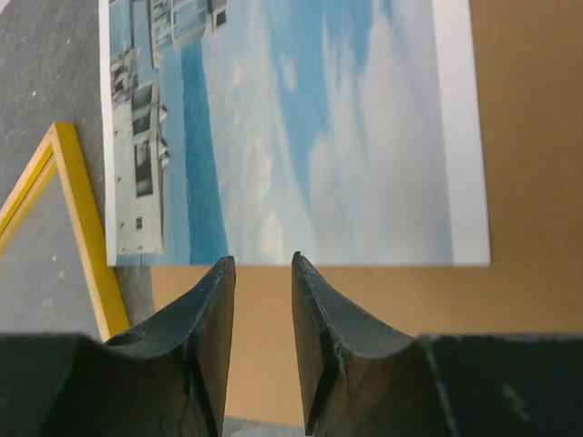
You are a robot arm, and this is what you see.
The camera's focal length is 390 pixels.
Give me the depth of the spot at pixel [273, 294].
approximately 9.3 inches
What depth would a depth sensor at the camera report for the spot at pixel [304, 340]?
approximately 3.8 inches
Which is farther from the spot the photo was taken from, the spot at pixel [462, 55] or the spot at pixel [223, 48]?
the spot at pixel [223, 48]
